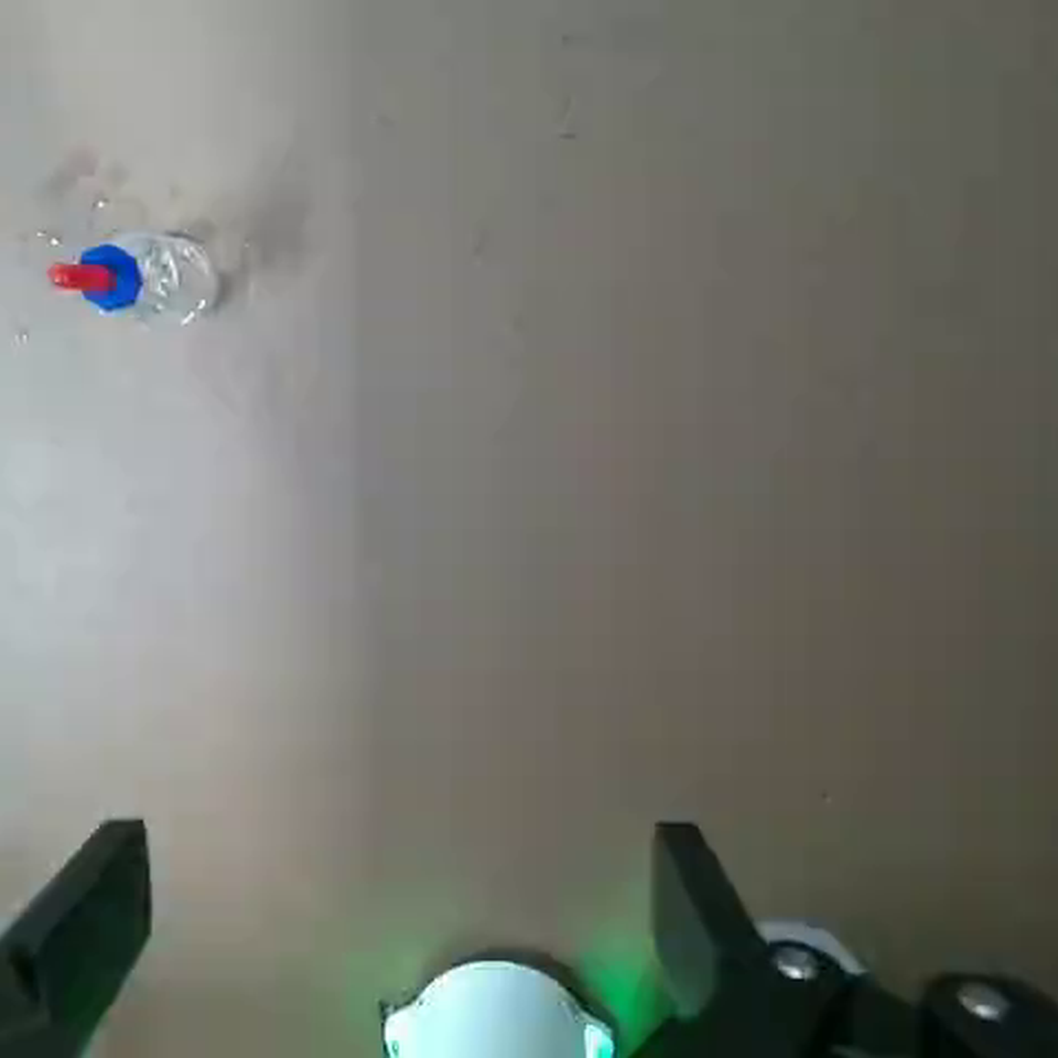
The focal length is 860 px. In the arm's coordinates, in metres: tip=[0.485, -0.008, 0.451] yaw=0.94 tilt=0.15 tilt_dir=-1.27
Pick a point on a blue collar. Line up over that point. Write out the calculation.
Blue collar: pixel (113, 278)
Where the gripper would land: (503, 460)
Gap right in the image: about -0.212 m
Gap up in the image: about 0.117 m
Image right, in the arm's axes = (cos(yaw), sin(yaw)) = (cos(0.94), sin(0.94)) = (0.590, 0.808)
Image up, in the arm's axes = (-sin(yaw), cos(yaw)) = (-0.808, 0.590)
Move = gap right * image right + gap up * image up = -0.212 * (0.590, 0.808) + 0.117 * (-0.808, 0.590) = (-0.220, -0.102) m
Target = tip + move = (0.485, -0.008) + (-0.220, -0.102) = (0.265, -0.110) m
Length of the move = sqrt((-0.220)^2 + (-0.102)^2) = 0.242 m
Already lined up (within 0.02 m)? 0.242 >= 0.02, so no
